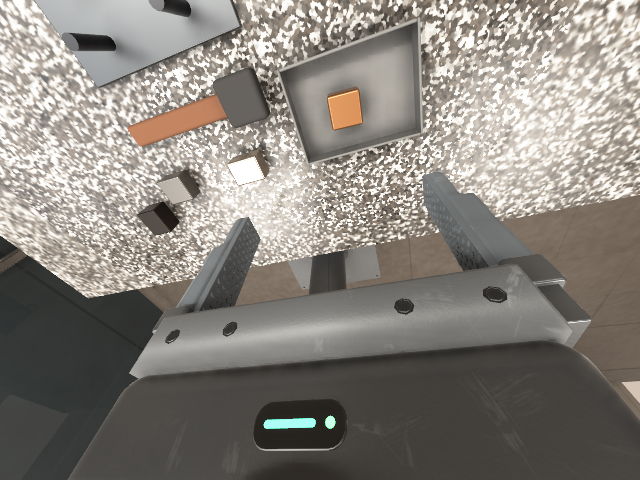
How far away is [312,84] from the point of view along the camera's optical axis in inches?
11.20

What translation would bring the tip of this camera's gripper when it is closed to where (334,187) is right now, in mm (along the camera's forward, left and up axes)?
(217, -14, 63)

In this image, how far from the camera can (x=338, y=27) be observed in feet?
0.83

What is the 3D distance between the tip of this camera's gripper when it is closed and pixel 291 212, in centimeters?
25.7

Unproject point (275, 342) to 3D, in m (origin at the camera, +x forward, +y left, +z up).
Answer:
(0.063, 0.012, -0.027)

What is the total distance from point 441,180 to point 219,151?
1.043ft

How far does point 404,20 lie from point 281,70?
0.455 ft

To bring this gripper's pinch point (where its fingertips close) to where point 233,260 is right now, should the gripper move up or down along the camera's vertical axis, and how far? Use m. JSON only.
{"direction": "down", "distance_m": 0.031}

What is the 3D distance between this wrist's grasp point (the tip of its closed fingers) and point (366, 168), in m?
0.22

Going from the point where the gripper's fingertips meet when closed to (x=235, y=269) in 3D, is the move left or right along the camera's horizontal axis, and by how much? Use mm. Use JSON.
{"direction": "left", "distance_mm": 55}

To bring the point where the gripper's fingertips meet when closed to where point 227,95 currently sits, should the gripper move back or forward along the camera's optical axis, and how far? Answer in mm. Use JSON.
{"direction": "forward", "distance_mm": 115}

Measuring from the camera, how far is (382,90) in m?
0.28

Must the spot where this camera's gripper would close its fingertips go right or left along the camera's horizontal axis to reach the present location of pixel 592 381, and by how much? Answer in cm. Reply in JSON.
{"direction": "right", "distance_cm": 3.7}

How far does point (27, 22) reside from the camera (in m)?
0.26

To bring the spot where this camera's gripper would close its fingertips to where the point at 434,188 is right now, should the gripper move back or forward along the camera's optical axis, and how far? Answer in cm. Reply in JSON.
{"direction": "back", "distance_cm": 3.2}

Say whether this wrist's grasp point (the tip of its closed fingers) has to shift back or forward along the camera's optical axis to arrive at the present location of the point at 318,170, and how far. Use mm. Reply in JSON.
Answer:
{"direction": "forward", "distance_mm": 201}

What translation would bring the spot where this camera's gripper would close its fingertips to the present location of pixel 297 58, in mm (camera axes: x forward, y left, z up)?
(119, 34, 189)

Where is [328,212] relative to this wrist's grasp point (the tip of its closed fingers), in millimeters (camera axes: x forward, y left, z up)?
(246, -6, 27)

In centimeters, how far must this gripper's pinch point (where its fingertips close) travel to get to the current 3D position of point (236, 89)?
21.2

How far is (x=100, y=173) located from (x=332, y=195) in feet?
1.21
